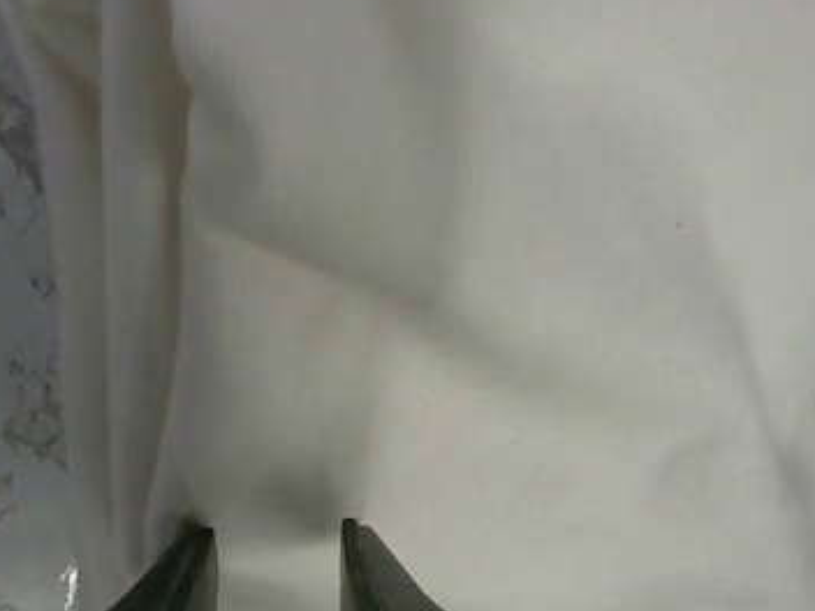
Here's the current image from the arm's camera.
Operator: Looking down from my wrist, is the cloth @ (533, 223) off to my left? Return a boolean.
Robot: False
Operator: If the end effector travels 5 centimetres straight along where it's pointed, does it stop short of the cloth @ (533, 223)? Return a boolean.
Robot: False
